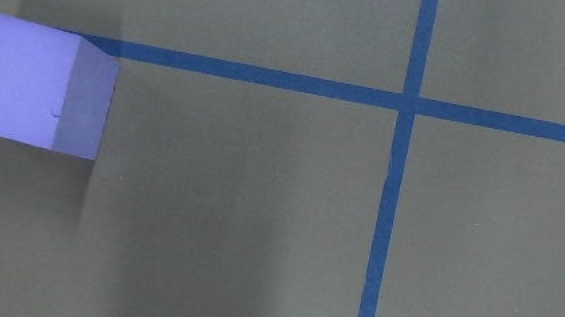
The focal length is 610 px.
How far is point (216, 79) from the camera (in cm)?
36.8
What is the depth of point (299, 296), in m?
0.37
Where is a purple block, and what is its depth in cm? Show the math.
Pixel: (31, 83)
Edges: (16, 140), (46, 27)
Apparent span = sqrt((46 - 16)^2 + (140 - 27)^2) = 117 px
Real span ≈ 5.9 cm
Depth = focal length * real span / apparent span = 610 * 5.9 / 117 = 30.8 cm
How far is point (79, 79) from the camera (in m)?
0.32
